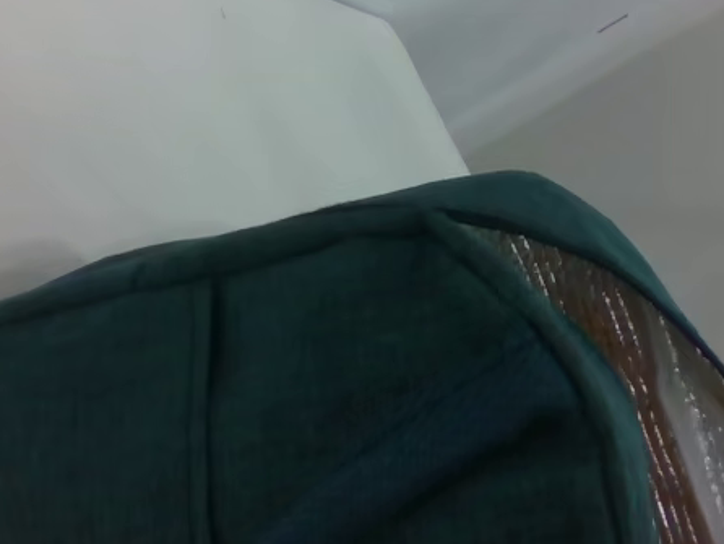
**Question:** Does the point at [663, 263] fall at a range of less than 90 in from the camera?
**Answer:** Yes

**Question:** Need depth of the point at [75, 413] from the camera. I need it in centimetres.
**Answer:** 25.0 cm

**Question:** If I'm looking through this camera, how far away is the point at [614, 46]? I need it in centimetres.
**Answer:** 128.3 cm

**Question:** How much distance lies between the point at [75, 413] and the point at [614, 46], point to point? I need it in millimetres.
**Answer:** 1154 mm

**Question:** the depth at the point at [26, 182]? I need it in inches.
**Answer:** 14.7 in

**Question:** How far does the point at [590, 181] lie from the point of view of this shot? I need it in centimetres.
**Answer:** 144.3 cm

